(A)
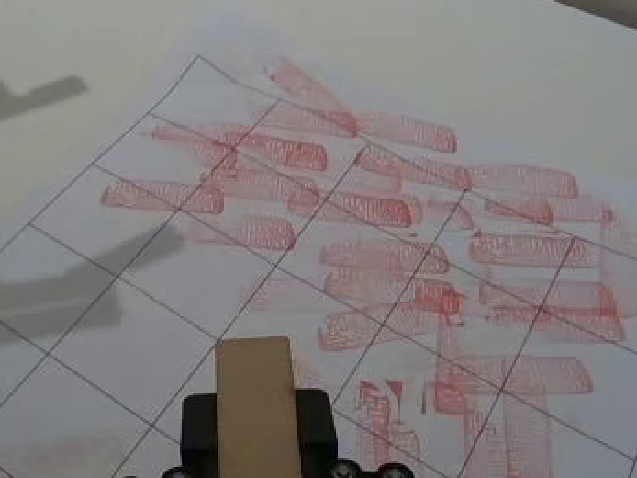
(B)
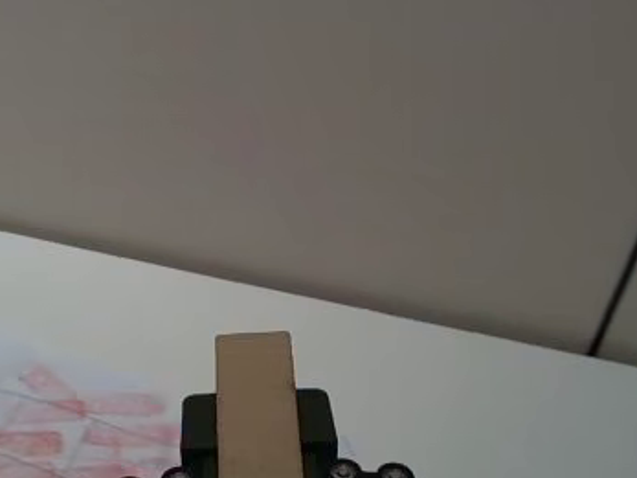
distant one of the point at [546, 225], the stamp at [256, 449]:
The point at [546, 225]
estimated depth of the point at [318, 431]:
16 cm
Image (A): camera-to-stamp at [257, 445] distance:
15 cm
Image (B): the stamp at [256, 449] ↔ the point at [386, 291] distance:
26 cm
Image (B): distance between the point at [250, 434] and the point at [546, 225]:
24 cm
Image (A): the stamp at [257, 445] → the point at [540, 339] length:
12 cm
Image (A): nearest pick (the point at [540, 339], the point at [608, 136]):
The point at [540, 339]
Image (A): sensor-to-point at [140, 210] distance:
25 cm
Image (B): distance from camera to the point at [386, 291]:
41 cm
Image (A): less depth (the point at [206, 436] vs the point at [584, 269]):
The point at [206, 436]
